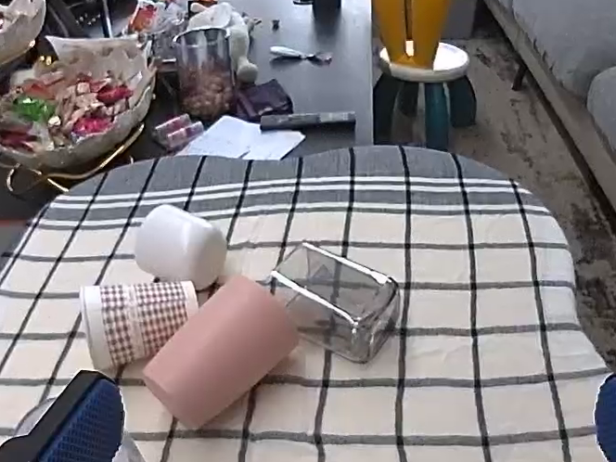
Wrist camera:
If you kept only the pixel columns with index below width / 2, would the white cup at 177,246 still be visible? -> yes
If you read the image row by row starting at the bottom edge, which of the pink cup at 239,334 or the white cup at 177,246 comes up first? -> the pink cup
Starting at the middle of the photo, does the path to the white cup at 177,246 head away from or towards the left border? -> towards
